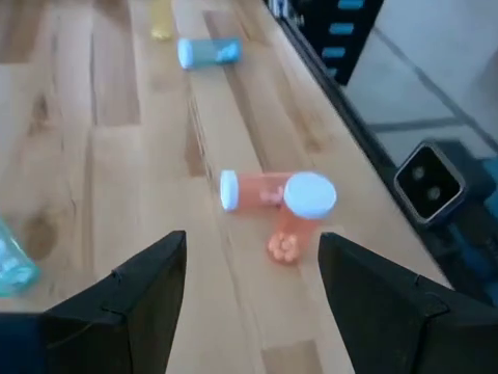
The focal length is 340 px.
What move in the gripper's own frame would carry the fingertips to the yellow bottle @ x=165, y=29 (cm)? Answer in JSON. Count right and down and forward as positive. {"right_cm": -8.4, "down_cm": -9.7, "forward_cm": 32.7}
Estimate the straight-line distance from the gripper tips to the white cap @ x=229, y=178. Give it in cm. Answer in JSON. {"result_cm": 11.8}
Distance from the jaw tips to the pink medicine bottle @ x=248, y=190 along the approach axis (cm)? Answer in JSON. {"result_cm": 11.8}
